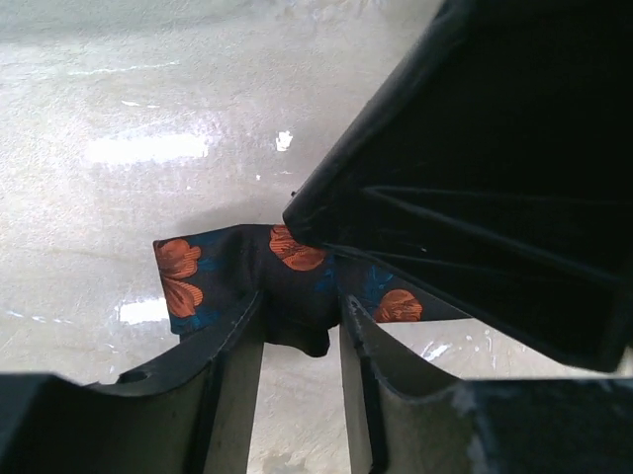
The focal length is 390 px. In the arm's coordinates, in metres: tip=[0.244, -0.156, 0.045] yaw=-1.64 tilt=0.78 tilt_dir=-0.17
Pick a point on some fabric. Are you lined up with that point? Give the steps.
Fabric: at (210, 271)
Spot straight below the gripper: (301, 303)
Error right in the picture: about -0.034 m
Error up in the picture: about 0.014 m
Picture right, in the arm's axes = (cos(yaw), sin(yaw)) = (cos(-1.64), sin(-1.64)) = (-0.069, -0.998)
Picture up, in the arm's axes = (-sin(yaw), cos(yaw)) = (0.998, -0.069)
Move = error right * picture right + error up * picture up = -0.034 * (-0.069, -0.998) + 0.014 * (0.998, -0.069) = (0.016, 0.033) m
Goal = tip + move = (0.244, -0.156) + (0.016, 0.033) = (0.260, -0.123) m
Distance to move = sqrt(0.016^2 + 0.033^2) = 0.037 m
Lined up (within 0.02 m)? 0.037 >= 0.02, so no
